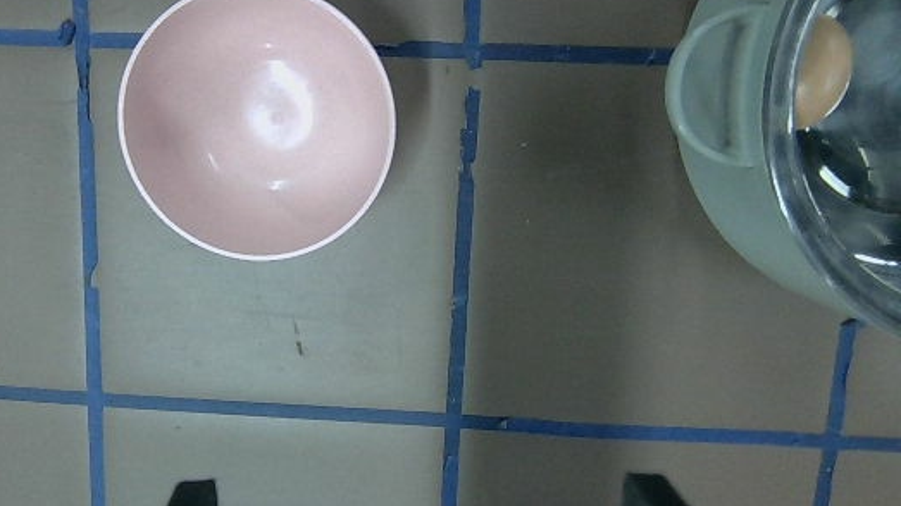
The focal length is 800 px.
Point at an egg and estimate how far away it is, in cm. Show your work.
Pixel: (829, 57)
Edges: (809, 126), (839, 23)
Size in the image = sqrt((839 - 809)^2 + (126 - 23)^2) = 107 px
Actual size: about 5.2 cm
Depth = focal length * actual size / size in the image = 800 * 5.2 / 107 = 38.9 cm
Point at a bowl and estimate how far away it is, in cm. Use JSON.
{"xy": [255, 117], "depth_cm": 48.6}
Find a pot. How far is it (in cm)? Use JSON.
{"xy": [803, 200], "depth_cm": 35.4}
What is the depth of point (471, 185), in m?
0.49
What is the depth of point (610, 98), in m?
0.48
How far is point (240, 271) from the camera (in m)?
0.51
